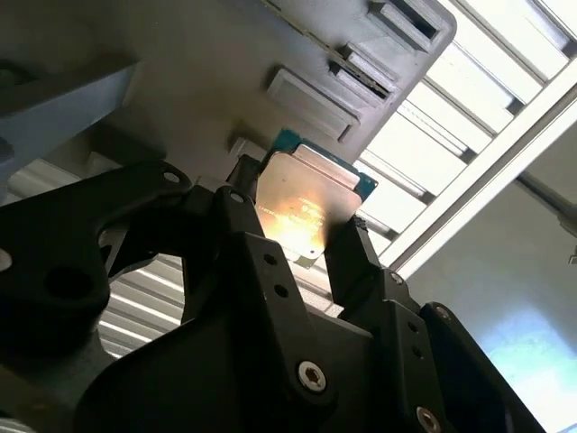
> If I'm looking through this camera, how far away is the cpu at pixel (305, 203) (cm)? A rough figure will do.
14cm
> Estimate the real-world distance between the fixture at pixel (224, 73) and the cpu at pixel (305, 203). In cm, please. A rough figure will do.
11cm
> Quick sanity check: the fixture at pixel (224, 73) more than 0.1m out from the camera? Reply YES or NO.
YES
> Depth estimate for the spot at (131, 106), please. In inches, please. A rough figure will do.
9in
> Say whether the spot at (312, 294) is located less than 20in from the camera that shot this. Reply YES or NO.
YES
